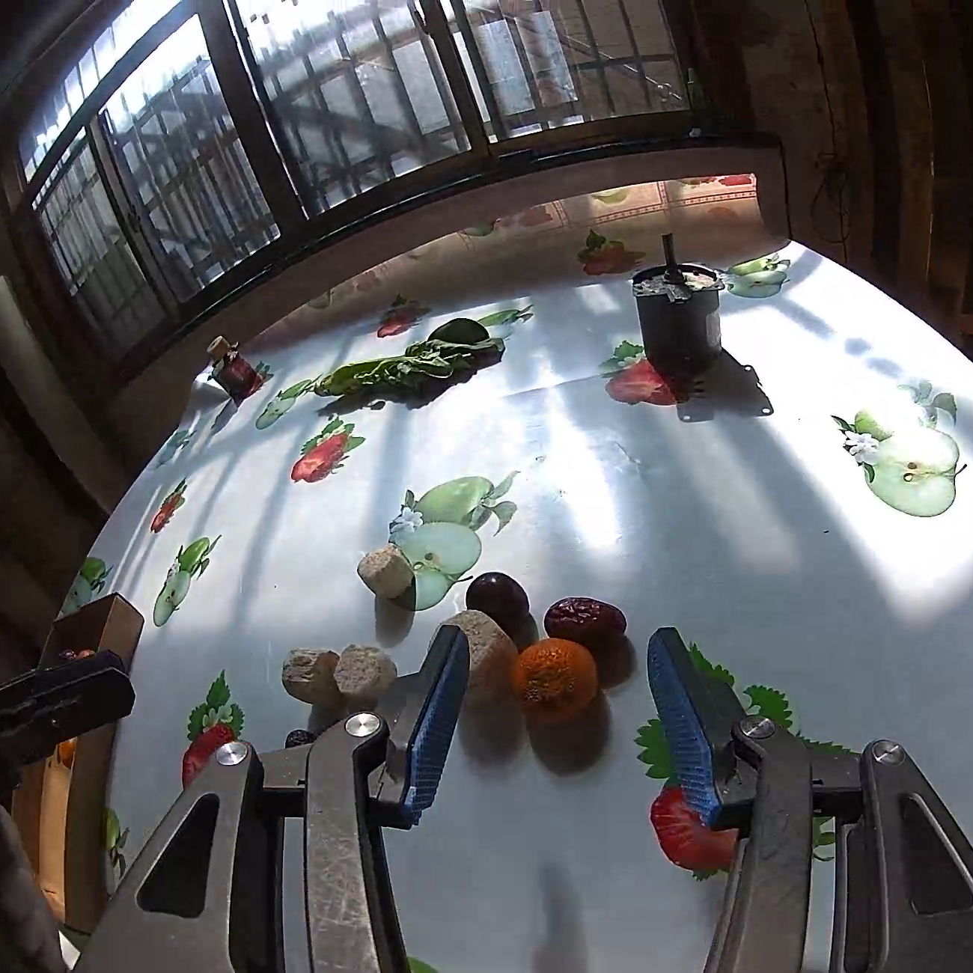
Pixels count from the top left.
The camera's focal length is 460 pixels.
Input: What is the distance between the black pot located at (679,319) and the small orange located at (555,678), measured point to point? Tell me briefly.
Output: I get 9.1 inches.
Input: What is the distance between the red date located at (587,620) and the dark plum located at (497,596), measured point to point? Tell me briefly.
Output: I get 1.6 inches.
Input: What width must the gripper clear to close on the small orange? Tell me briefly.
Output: The small orange: about 1.2 inches.
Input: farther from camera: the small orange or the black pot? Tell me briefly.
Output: I think the black pot.
